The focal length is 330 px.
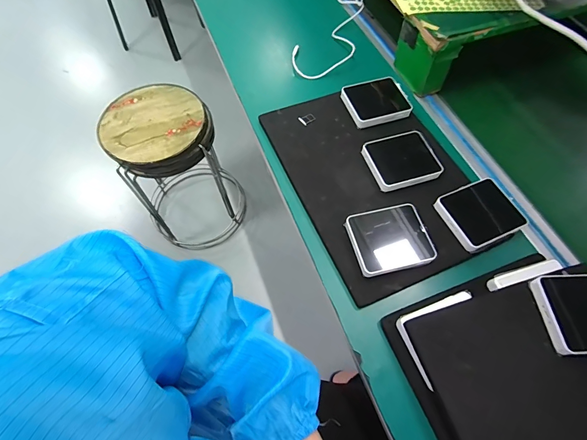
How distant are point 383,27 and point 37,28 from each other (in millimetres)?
1955

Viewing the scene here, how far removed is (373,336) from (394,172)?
9.24 inches

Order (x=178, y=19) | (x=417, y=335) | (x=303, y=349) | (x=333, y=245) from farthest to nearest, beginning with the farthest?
(x=178, y=19) → (x=303, y=349) → (x=333, y=245) → (x=417, y=335)

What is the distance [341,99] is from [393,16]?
0.949 feet

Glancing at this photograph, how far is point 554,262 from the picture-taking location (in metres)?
0.417

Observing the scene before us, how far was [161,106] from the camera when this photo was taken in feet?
2.987

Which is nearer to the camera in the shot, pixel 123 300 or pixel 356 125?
pixel 123 300

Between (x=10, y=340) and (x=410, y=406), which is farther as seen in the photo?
(x=410, y=406)

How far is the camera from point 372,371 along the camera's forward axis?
1.218 ft

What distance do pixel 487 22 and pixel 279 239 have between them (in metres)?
0.860

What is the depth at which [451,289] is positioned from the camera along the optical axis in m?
0.410

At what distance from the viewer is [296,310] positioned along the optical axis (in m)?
1.060

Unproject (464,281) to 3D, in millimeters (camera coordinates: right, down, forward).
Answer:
(222, 80, 421)

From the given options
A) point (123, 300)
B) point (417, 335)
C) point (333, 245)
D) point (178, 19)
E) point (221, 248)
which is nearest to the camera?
point (123, 300)

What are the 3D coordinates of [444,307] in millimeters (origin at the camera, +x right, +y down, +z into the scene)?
(175, 102, 378)

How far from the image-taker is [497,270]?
42.4 cm

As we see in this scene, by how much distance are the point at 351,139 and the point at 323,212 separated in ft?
0.467

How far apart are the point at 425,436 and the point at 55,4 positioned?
8.065ft

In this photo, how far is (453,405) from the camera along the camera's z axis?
32.5 cm

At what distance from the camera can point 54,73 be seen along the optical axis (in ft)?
5.480

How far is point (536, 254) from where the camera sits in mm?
438

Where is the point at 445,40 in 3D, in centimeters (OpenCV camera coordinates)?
(23.0, -27.2, 49.2)

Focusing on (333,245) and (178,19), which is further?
(178,19)
